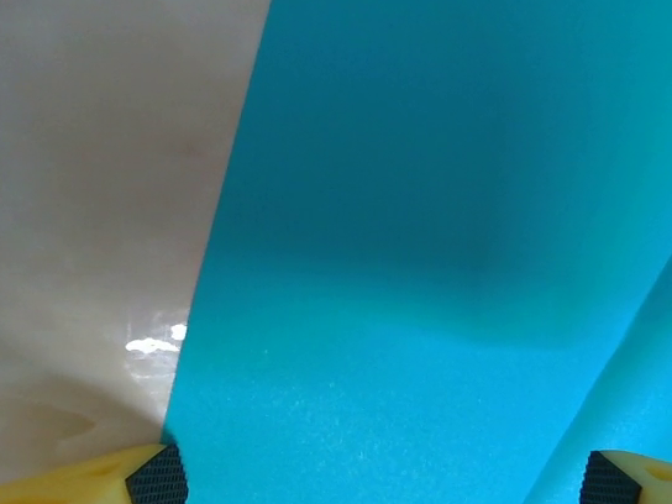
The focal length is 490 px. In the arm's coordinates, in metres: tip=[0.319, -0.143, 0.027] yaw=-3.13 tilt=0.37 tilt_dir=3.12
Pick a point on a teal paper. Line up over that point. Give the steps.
Teal paper: at (493, 264)
Where the gripper would land: (359, 423)
Error right in the picture ≈ 0.028 m
Error up in the picture ≈ 0.034 m
Picture right, in the arm's axes = (cos(yaw), sin(yaw)) = (cos(-3.13), sin(-3.13)) = (-1.000, -0.012)
Picture up, in the arm's axes = (-sin(yaw), cos(yaw)) = (0.012, -1.000)
Move = error right × picture right + error up × picture up = 0.028 × (-1.000, -0.012) + 0.034 × (0.012, -1.000) = (-0.028, -0.034) m
Target = tip + move = (0.319, -0.143) + (-0.028, -0.034) = (0.291, -0.177) m
Distance to move = √((-0.028)² + (-0.034)²) = 0.044 m
Lined up before moving (within 0.02 m)? 0.044 ≥ 0.02, so no
